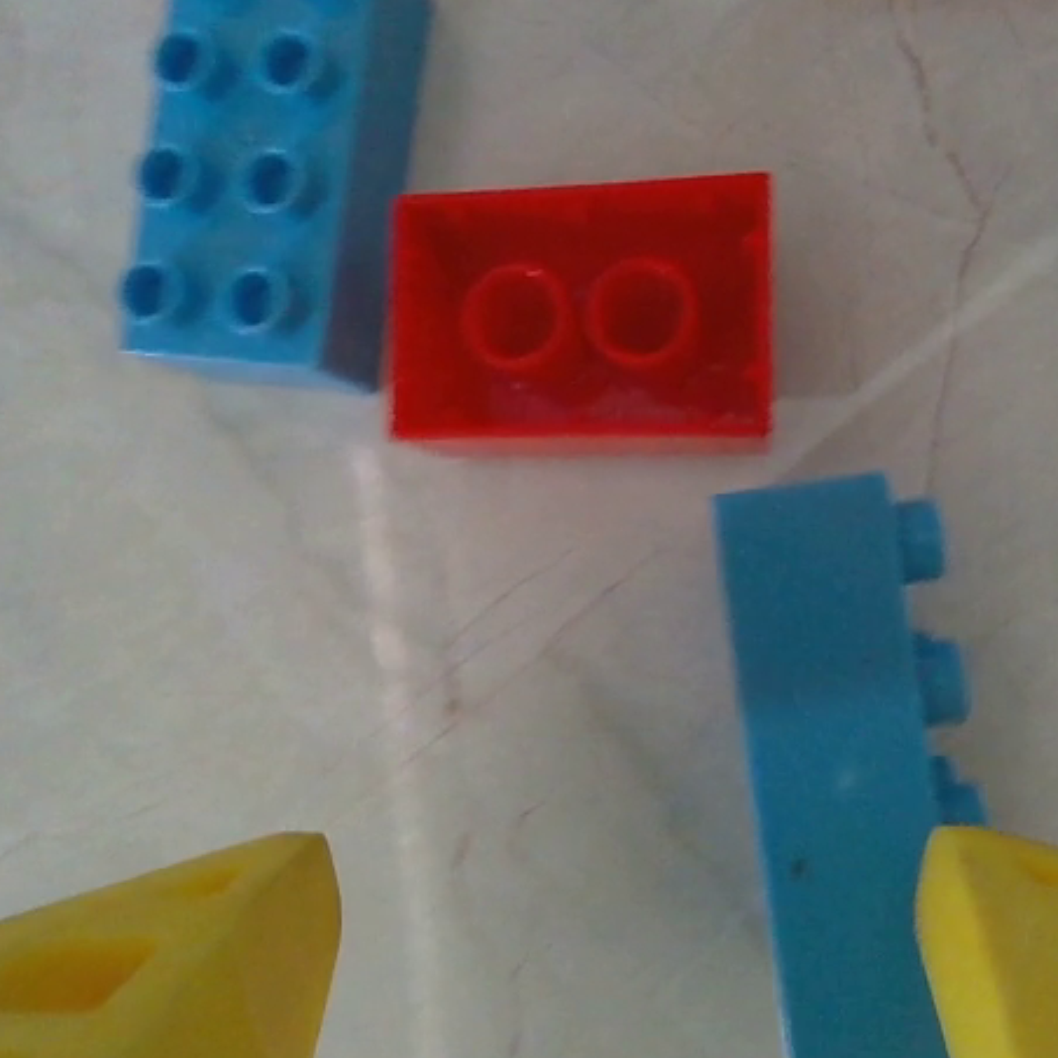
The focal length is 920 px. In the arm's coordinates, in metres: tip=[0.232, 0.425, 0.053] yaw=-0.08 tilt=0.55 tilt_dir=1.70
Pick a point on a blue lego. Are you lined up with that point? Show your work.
Blue lego: at (286, 69)
Spot straight below the gripper: (660, 801)
Gap right in the picture ≈ -0.047 m
Gap up in the picture ≈ 0.102 m
Picture right, in the arm's axes = (cos(yaw), sin(yaw)) = (cos(-0.08), sin(-0.08)) = (0.997, -0.080)
Picture up, in the arm's axes = (-sin(yaw), cos(yaw)) = (0.080, 0.997)
Move = gap right · picture right + gap up · picture up = -0.047 · (0.997, -0.080) + 0.102 · (0.080, 0.997) = (-0.039, 0.105) m
New position = tip + move = (0.232, 0.425) + (-0.039, 0.105) = (0.193, 0.530) m
Distance to move = √((-0.039)² + 0.105²) = 0.112 m
Lined up (within 0.02 m)? 0.112 ≥ 0.02, so no
